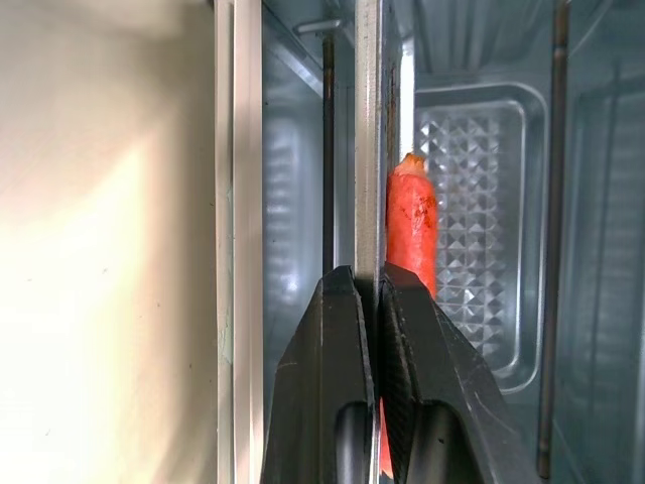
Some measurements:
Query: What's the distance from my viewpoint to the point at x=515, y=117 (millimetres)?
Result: 301 millimetres
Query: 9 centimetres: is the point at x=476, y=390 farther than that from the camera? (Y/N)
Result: N
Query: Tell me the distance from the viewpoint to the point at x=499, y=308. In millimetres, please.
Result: 302 millimetres
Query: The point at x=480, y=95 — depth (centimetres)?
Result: 30.8 centimetres
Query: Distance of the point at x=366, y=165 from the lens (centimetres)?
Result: 7.9 centimetres
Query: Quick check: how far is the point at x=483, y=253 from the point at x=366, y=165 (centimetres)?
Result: 24.9 centimetres
